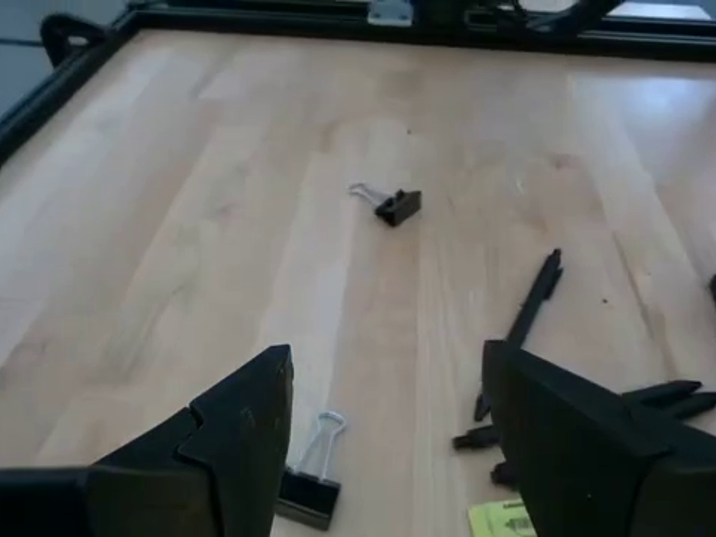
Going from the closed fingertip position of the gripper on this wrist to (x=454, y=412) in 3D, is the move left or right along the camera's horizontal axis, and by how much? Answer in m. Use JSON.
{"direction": "right", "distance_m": 0.045}

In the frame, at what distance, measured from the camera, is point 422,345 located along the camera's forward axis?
0.28 m

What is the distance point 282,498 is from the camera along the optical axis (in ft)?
0.71

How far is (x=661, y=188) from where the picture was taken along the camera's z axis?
1.295 feet

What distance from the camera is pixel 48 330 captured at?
0.28 metres

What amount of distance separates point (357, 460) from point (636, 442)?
7.52 inches

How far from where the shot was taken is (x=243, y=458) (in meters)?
0.07

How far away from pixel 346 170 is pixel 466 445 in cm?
23.7

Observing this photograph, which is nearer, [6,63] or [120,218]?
[120,218]

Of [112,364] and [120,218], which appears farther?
[120,218]

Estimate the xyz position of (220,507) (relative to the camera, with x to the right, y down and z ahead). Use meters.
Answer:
(-0.018, 0.031, 0.062)

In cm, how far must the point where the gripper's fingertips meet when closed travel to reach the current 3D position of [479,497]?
15.4

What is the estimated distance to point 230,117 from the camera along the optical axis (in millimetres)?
447

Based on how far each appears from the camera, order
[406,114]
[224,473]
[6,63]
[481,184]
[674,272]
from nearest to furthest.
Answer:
[224,473], [674,272], [481,184], [406,114], [6,63]

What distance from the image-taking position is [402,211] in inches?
13.87

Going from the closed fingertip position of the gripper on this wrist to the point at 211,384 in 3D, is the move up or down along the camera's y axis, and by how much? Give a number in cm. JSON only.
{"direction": "down", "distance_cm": 4.3}

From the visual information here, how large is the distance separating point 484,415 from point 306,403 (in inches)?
3.67

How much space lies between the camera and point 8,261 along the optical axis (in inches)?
12.36

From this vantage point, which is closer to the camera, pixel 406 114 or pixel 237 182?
pixel 237 182

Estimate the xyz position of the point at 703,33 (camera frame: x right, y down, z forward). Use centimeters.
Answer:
(39.7, -27.0, 56.9)

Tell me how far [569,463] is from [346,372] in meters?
0.20

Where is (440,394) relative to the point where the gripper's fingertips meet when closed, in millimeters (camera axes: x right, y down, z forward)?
(39, 48, 153)

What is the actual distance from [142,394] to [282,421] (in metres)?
0.19

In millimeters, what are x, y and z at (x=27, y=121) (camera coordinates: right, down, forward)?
(-294, -131, 415)

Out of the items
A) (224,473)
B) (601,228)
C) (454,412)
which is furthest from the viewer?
(601,228)

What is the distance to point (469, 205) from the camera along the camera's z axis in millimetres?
372

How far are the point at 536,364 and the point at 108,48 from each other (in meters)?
0.58
